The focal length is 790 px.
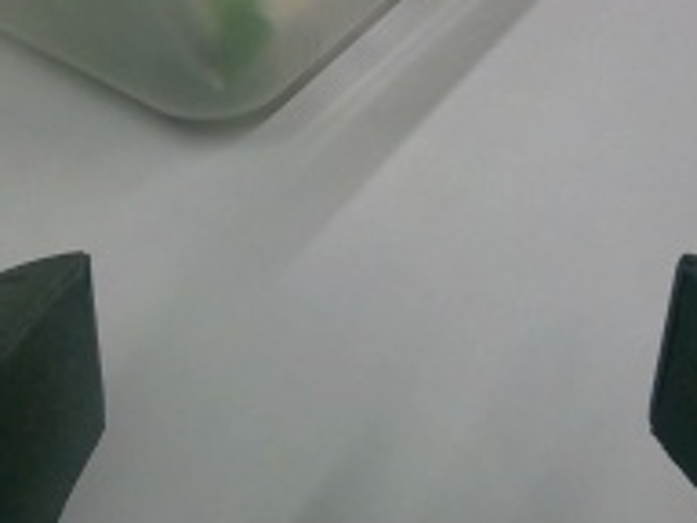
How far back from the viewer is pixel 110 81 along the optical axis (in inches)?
7.94

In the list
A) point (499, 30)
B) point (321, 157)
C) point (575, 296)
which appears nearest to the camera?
point (575, 296)

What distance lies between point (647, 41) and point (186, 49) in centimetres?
12.5

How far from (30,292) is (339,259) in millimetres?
89

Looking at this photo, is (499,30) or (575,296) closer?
(575,296)

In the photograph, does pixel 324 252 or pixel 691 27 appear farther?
pixel 691 27

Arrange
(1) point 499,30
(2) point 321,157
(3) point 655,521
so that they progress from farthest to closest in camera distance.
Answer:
(1) point 499,30 → (2) point 321,157 → (3) point 655,521

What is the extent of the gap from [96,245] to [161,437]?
2.05 inches

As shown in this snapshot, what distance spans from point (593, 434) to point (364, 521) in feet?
0.149

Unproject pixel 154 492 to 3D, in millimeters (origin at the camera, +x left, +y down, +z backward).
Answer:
(34, 41, -136)

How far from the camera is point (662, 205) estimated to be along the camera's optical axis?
18.0 cm

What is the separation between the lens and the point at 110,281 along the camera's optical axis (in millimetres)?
167

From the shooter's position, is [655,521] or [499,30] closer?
[655,521]

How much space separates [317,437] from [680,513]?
0.064 meters

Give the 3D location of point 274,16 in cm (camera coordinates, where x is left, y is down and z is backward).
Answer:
(1.6, -5.2, -17.4)

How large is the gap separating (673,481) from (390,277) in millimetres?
67

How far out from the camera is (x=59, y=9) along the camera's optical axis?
190mm

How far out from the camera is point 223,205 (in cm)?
18.1

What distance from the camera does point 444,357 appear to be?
154mm

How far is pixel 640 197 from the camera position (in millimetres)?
182

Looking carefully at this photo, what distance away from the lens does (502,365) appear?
6.03 inches

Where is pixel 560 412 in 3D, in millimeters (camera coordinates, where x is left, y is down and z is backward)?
(-40, 28, -146)

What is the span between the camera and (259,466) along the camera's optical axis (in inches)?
5.48
